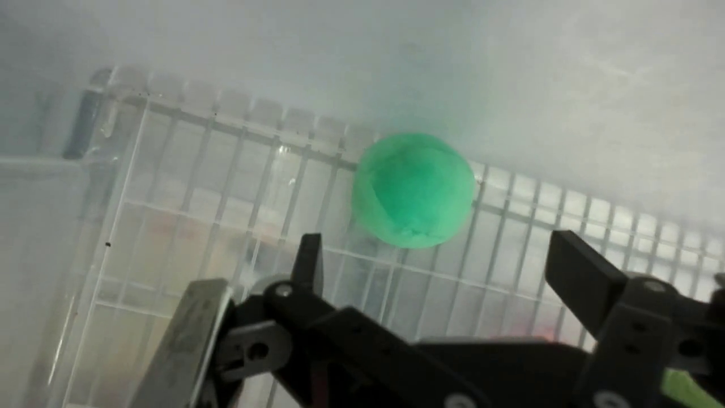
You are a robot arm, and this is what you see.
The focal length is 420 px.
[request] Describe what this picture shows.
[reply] A black gripper with open jaws is in front of a white wire rack, with a round green object near the rack's far edge and a pale, frosty-looking wall behind it.
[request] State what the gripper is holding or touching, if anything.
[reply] The gripper's jaws are open and don't appear to be holding anything.
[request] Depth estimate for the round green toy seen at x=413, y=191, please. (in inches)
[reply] 7.9
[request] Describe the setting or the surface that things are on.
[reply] There is a white wire rack or shelf with pale, whitish walls around it, like the inside of a fridge or freezer.
